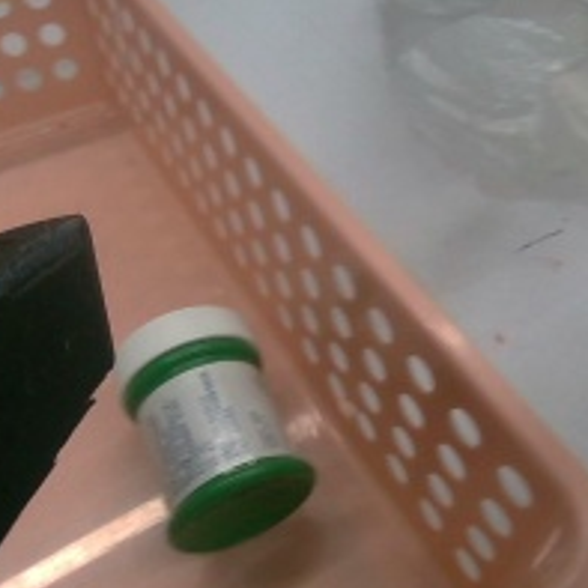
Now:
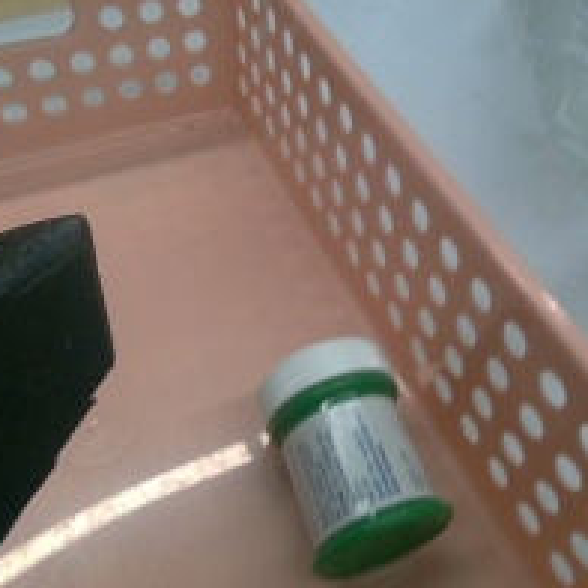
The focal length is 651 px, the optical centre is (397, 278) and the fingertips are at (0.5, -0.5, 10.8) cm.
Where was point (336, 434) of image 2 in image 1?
[183, 402]
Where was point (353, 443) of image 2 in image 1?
[199, 409]
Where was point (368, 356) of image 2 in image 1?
[221, 322]
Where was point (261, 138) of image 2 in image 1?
[134, 128]
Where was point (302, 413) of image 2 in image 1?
[154, 382]
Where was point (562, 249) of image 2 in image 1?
[447, 208]
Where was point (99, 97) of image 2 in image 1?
out of view
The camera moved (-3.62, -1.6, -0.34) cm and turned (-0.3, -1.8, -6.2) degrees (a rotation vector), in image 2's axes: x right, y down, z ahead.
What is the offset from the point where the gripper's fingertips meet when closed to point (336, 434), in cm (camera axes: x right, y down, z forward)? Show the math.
Same point in image 1: (183, 402)
Lens distortion: small
Corrected for the turn = (183, 402) rotated by (0.3, 1.8, 6.2) degrees = (194, 375)
Parallax in x = 194 − 336 = -142 px
Pixels from centre = 194 − 397 = -203 px
Depth = (focal length × move right − pixels from centre × move ahead) ÷ parallax = (651 × (-3.62) − (-203) × (-0.34)) ÷ (-142) = (-2356.62 − 69.02) ÷ (-142) = -2425.64 ÷ (-142) = 17.1 cm
Right of the camera = (x − centre x) × depth ÷ focal length = (336 − 397) × 17.1 ÷ 651 = -1.6 cm
Down from the camera = (y − centre y) × depth ÷ focal length = (434 − 278) × 17.1 ÷ 651 = 4.1 cm
From the fingertips = (right, down, depth) − fingertips = (-1.6, 4.1, 17.1) − (0.5, -0.5, 10.8) = (-2.1, 4.6, 6.3) cm
Would the fingertips close on that exact spot? no
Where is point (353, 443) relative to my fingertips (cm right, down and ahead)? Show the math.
Same point in image 1: (199, 409)
Lens distortion: small
Corrected for the turn = (199, 409) rotated by (0.3, 1.8, 6.2) degrees = (209, 383)
Parallax in x = 209 − 353 = -144 px
Pixels from centre = 209 − 397 = -188 px
Depth = (focal length × move right − pixels from centre × move ahead) ÷ parallax = (651 × (-3.62) − (-188) × (-0.34)) ÷ (-144) = (-2356.62 − 63.92) ÷ (-144) = -2420.54 ÷ (-144) = 16.8 cm
Right of the camera = (x − centre x) × depth ÷ focal length = (353 − 397) × 16.8 ÷ 651 = -1.1 cm
Down from the camera = (y − centre y) × depth ÷ focal length = (443 − 278) × 16.8 ÷ 651 = 4.3 cm
From the fingertips = (right, down, depth) − fingertips = (-1.1, 4.3, 16.8) − (0.5, -0.5, 10.8) = (-1.6, 4.8, 6.0) cm
Would the fingertips close on that exact spot? no
